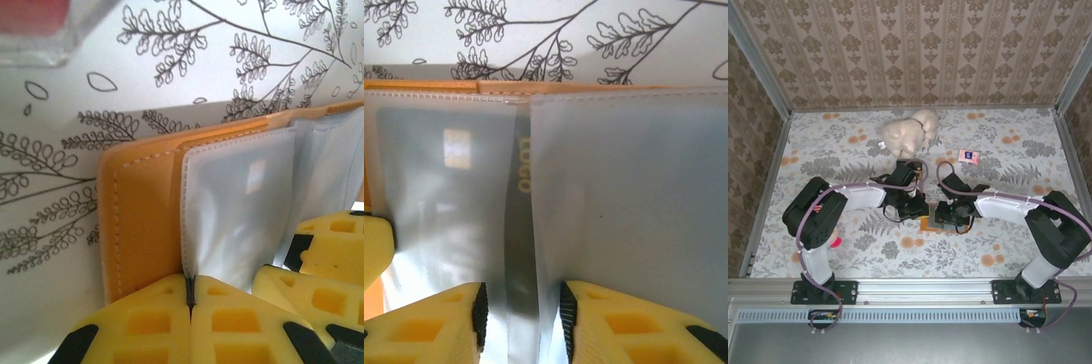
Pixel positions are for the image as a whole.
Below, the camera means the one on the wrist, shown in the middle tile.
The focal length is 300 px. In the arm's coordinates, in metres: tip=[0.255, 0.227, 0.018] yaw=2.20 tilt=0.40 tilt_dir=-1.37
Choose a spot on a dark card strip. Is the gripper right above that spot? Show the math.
Dark card strip: at (521, 228)
Spot straight below the gripper: (526, 293)
Gap right in the image: about -0.002 m
Gap up in the image: about 0.023 m
Image right, in the arm's axes = (cos(yaw), sin(yaw)) = (cos(2.20), sin(2.20)) = (-0.589, 0.808)
Image up, in the arm's axes = (-sin(yaw), cos(yaw)) = (-0.808, -0.589)
Move = gap right * image right + gap up * image up = -0.002 * (-0.589, 0.808) + 0.023 * (-0.808, -0.589) = (-0.017, -0.015) m
Goal = tip + move = (0.255, 0.227) + (-0.017, -0.015) = (0.238, 0.212) m
Length of the move = sqrt((-0.017)^2 + (-0.015)^2) = 0.023 m
Lined up (within 0.02 m)? 0.023 >= 0.02, so no
